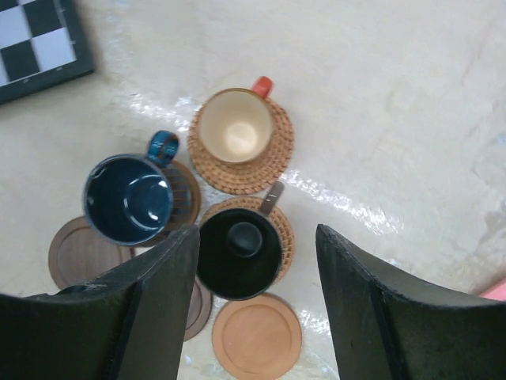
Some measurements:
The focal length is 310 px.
> Relative to where the hand is now, is the black cup at (241, 249) left or right?
Left.
> can u tell if the chessboard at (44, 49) is left or right of gripper
Left.
> Is the woven coaster at (250, 177) on the gripper's line, within 2 in?
No.
> How far left/right must the TCP travel to sit in line with the dark brown coaster at (81, 255), in inches?
7.1 in to the left.
> Camera-to-chessboard range, in inches?
12.1 in.
